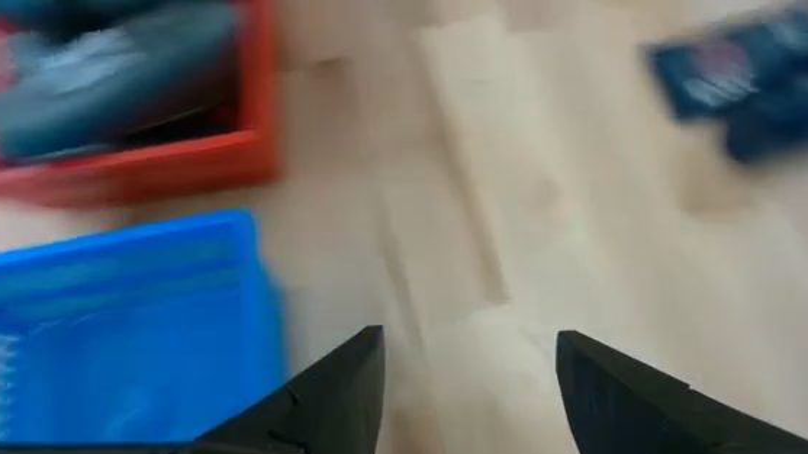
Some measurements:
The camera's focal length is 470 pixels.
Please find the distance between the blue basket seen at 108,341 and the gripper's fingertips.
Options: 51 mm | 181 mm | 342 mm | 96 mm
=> 181 mm
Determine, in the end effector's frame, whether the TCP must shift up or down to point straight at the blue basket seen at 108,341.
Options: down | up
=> down
